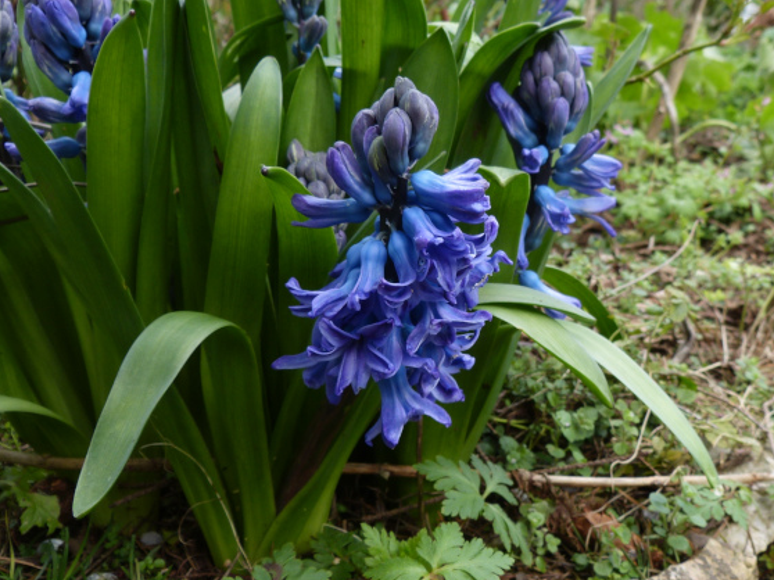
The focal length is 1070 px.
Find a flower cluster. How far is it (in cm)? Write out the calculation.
Location: (398, 269)
Edge pixels: (387, 444), (407, 81)
Apparent size = sqrt((407 - 387)^2 + (444 - 81)^2) = 364 px
True size: about 14.1 cm
Distance = focal length * true size / apparent size = 1070 * 14.1 / 364 = 41.4 cm
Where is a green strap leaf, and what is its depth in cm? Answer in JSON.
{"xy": [157, 156], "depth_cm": 47.6}
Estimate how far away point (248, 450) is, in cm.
49.4
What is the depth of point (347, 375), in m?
0.420
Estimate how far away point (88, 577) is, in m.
0.528
